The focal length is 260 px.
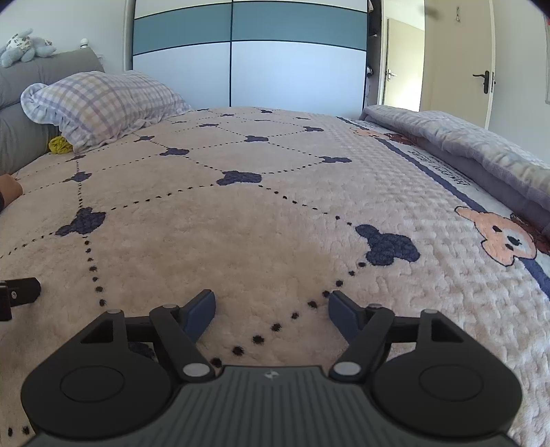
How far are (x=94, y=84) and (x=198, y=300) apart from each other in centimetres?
81.6

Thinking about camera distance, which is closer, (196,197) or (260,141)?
(196,197)

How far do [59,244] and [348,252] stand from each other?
265 millimetres

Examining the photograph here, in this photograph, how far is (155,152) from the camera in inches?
18.11

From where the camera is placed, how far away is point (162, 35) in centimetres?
118.8

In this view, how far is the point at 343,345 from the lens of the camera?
12.7cm

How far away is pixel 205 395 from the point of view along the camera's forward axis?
47mm

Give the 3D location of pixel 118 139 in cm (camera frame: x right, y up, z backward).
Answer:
(-44.4, 27.2, -61.0)

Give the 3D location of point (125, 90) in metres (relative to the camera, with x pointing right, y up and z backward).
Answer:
(-0.485, 0.475, -0.646)

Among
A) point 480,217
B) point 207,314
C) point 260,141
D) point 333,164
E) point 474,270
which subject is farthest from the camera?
point 260,141

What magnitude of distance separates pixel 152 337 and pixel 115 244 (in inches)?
5.65

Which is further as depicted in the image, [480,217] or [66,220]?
[480,217]

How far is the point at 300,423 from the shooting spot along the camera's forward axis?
0.132ft

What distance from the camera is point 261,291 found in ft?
0.52

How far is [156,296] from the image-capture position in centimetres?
14.5

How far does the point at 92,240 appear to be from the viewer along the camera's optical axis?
0.628 ft

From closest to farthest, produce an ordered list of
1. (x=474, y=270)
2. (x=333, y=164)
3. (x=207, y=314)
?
(x=207, y=314) → (x=474, y=270) → (x=333, y=164)

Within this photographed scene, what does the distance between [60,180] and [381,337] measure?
0.53 meters

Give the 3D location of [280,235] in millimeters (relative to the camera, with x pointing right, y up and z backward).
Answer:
(7, -2, -214)

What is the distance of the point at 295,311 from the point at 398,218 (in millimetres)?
169

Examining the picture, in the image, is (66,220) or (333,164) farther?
(333,164)

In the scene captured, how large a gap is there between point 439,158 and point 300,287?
23.25 inches

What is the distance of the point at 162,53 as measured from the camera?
126.3 centimetres
